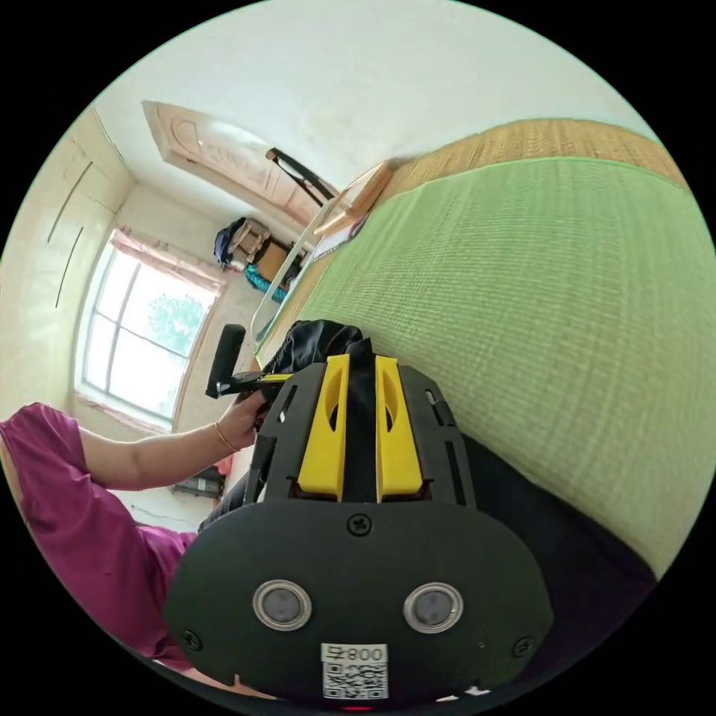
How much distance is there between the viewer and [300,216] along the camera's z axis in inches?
60.43

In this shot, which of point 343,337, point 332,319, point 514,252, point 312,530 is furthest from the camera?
point 332,319

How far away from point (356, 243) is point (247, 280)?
2.595 meters

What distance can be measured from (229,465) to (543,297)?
371.5 cm

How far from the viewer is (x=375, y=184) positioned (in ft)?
1.912

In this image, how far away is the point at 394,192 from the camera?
53.6 cm

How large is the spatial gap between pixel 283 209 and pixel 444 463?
2149 millimetres

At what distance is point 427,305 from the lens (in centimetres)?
28.9

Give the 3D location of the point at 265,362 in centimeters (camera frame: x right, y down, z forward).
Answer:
(-37.8, -0.8, 77.1)

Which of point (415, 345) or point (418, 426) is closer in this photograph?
point (418, 426)

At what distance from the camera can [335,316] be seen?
48.9 cm

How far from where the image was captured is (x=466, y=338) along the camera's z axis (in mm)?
226

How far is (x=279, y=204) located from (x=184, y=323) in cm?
214.0

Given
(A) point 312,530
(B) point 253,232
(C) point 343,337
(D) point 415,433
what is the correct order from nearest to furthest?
(A) point 312,530 → (D) point 415,433 → (C) point 343,337 → (B) point 253,232

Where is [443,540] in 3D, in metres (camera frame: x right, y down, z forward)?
(0.021, 0.045, 0.040)

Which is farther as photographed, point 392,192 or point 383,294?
point 392,192

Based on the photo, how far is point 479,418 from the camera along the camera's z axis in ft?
0.598

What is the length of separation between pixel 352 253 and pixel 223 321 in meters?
2.757

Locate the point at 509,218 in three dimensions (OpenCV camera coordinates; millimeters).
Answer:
(217, -214, 220)

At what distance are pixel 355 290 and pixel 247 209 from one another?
1993 mm

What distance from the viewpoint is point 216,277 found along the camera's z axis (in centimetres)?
221.0

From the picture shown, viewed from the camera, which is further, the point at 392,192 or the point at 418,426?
the point at 392,192

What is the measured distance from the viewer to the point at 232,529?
0.128 feet
